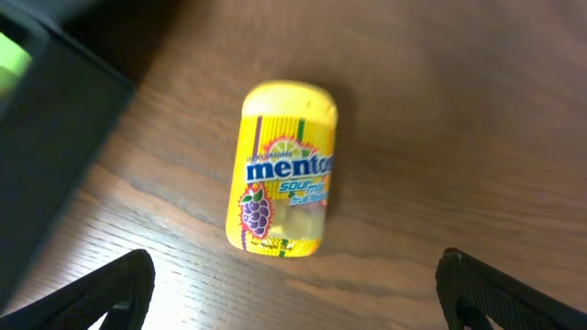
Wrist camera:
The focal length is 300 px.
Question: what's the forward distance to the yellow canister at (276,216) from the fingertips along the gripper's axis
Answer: 5.5 centimetres

